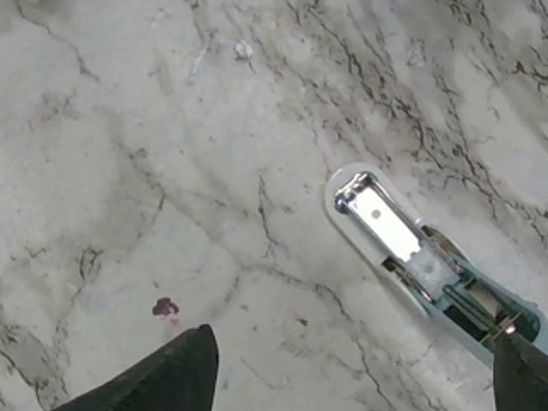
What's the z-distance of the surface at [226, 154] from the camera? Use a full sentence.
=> Measured from the camera, the surface at [226, 154] is 271 millimeters away.
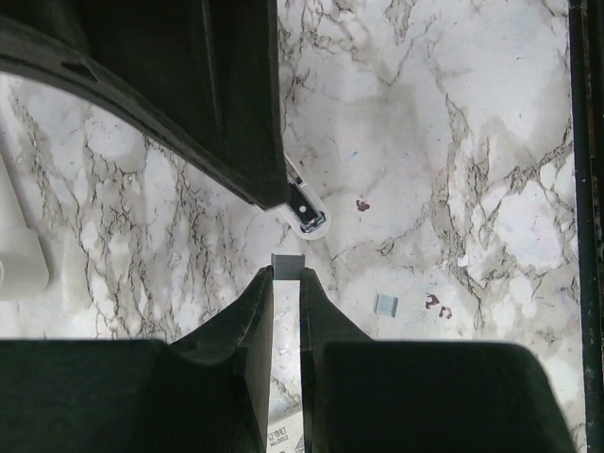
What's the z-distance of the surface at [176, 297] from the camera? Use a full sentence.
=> Measured from the camera, the surface at [176, 297] is 268 millimeters away.
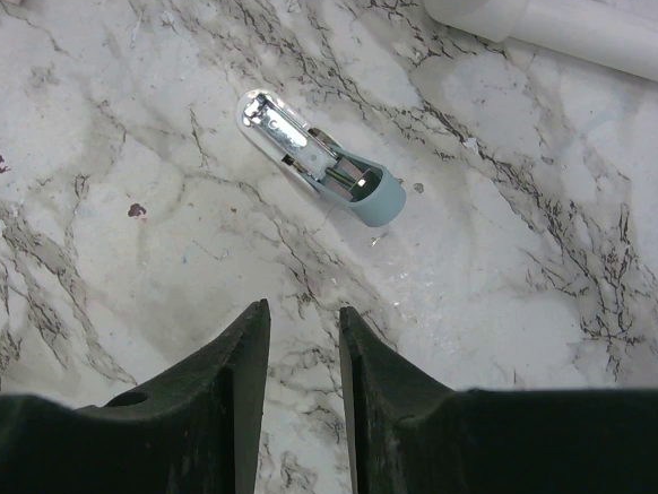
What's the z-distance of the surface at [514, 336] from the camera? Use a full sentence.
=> Measured from the camera, the surface at [514, 336] is 250 millimeters away.
